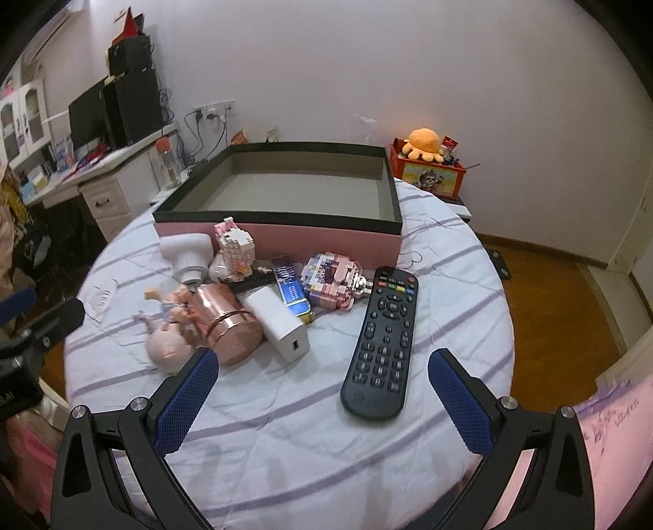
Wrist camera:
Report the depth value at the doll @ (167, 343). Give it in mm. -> 157 millimeters
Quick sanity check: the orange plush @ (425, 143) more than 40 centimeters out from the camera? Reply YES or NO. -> YES
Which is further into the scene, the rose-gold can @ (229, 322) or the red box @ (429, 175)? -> the red box
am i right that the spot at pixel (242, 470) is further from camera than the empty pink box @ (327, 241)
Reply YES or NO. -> NO
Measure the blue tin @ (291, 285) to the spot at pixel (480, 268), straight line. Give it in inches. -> 8.7 inches
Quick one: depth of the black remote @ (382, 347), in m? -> 0.181 meters
